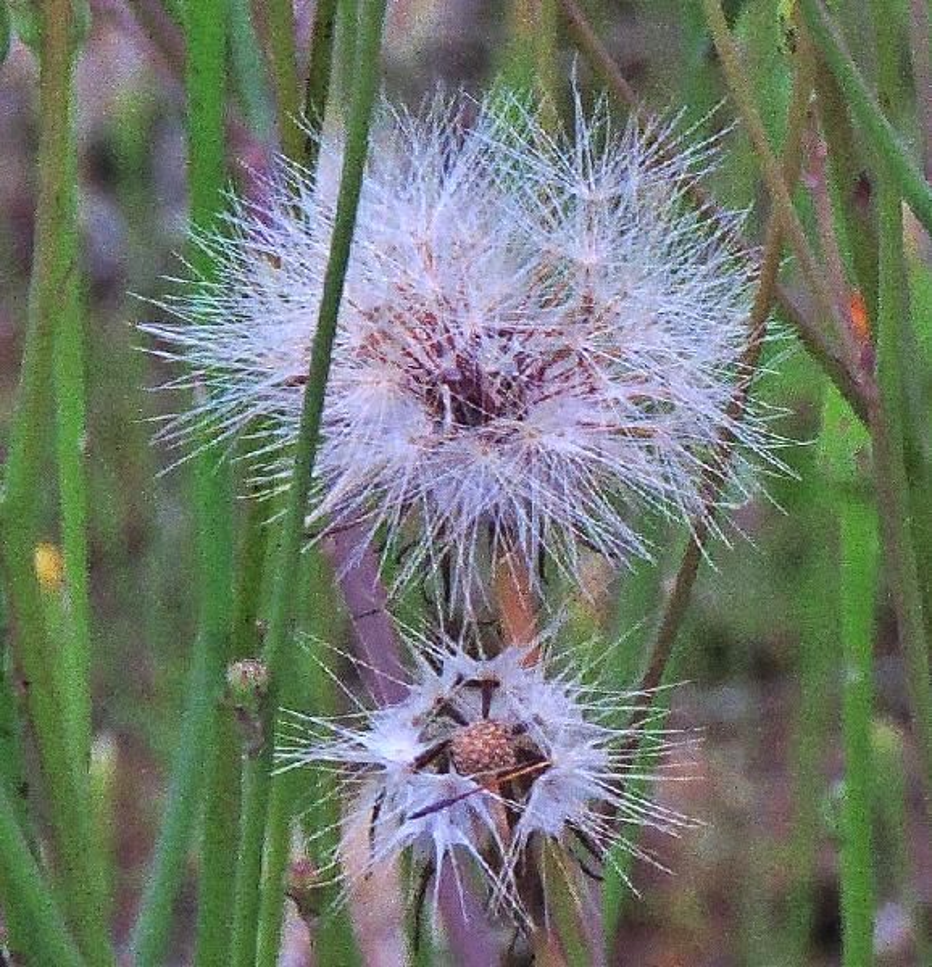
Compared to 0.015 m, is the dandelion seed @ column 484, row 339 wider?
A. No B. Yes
B

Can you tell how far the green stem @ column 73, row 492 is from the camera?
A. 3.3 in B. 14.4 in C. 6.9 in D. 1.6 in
C

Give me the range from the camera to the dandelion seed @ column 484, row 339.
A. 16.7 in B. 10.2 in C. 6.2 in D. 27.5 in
C

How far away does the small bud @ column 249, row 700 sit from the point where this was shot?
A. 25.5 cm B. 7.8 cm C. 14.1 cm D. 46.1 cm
C

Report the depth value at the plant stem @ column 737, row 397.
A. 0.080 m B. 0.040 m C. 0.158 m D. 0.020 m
C

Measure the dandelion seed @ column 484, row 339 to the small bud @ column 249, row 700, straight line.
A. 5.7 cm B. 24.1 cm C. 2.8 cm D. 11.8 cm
C

